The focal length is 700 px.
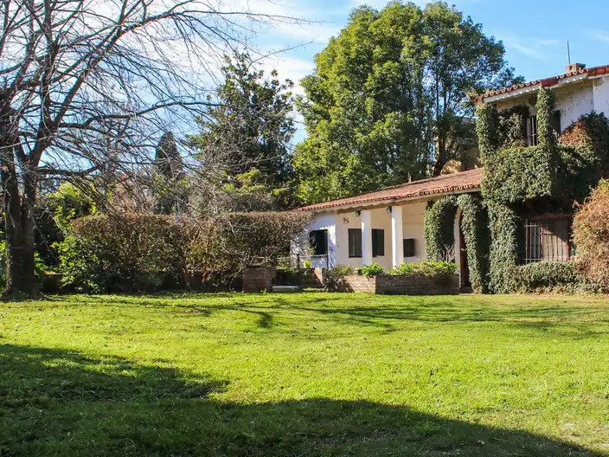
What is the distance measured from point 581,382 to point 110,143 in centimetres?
615

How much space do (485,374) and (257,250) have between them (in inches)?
628

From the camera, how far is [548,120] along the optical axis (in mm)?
20254

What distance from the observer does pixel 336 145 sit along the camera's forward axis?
36.0 m

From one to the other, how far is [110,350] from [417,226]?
20.2 meters

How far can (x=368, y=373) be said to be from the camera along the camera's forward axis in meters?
7.37

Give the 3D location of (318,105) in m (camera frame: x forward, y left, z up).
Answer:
(38.00, -0.79, 6.71)

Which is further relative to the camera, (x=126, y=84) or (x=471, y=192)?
(x=471, y=192)

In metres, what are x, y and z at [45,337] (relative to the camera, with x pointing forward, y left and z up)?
(10.39, 3.70, -1.55)

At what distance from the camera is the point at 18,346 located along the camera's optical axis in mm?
9336

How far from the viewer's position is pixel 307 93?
38511mm

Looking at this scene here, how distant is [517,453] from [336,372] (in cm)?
313

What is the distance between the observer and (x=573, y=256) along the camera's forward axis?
1965cm

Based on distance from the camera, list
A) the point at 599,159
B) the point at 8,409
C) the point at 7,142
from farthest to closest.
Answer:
the point at 599,159, the point at 7,142, the point at 8,409

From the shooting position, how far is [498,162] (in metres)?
21.4

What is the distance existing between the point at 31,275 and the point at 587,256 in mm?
13637

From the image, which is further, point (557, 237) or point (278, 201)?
point (278, 201)

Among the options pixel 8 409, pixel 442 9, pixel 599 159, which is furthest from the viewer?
pixel 442 9

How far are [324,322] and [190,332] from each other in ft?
8.65

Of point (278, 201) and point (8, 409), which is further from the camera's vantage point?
point (278, 201)

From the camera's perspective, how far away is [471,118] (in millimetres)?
36058

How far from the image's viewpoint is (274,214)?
75.8 ft

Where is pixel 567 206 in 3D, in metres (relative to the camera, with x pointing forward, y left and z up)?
(20.16, -7.71, 0.64)
